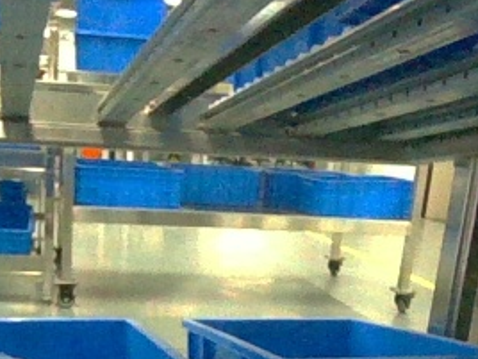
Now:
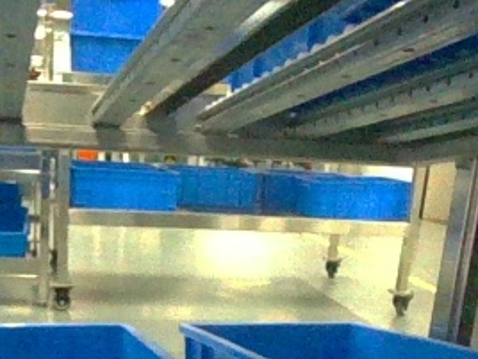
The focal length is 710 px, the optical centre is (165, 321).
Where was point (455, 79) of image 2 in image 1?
[451, 79]
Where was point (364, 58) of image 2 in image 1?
[362, 58]
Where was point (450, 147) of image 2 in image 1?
[448, 146]
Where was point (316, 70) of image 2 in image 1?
[315, 70]
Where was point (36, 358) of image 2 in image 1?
[42, 350]
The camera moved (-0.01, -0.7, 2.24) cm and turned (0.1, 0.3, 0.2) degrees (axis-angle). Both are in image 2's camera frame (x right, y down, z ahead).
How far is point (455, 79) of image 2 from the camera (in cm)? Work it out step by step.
Match in image 1: (451, 79)
Lens distortion: small
Corrected for the turn = (451, 79) rotated by (-0.1, -0.3, -0.2) degrees = (446, 80)
Shift in x = 446 - 455 = -9 px, too small to triangulate
Depth by eye ≈ 73.0 cm
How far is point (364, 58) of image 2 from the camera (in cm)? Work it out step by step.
Match in image 1: (362, 58)
Lens distortion: small
Corrected for the turn = (362, 58) rotated by (-0.1, -0.3, -0.2) degrees = (357, 59)
Shift in x = 357 - 364 = -7 px, too small to triangulate
Depth by eye ≈ 63.1 cm
